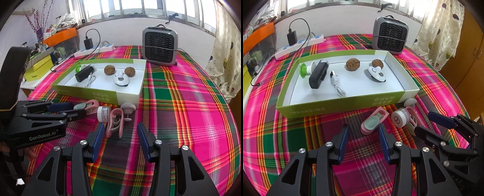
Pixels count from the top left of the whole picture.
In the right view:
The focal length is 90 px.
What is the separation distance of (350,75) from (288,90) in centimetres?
13.5

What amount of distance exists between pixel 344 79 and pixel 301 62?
0.415 feet

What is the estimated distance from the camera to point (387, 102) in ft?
0.489

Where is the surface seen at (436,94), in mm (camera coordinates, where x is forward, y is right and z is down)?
(202, 207, -22)

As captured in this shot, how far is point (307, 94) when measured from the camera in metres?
0.152

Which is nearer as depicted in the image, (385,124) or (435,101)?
(385,124)

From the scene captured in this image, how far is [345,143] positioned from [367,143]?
0.039 m

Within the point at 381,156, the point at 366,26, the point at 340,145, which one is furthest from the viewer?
the point at 366,26

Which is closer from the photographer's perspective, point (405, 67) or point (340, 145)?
point (340, 145)

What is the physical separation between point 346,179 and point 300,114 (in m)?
0.114

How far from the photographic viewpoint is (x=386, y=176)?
0.094 metres

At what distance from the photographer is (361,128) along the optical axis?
117mm

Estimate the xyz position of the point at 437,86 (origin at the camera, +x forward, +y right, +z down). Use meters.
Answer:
(0.225, 0.236, -0.050)

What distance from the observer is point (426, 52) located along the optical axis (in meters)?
0.548

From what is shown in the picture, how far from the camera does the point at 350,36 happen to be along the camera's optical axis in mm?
393

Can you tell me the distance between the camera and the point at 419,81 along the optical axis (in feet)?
0.722

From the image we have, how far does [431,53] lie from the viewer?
22.09 inches
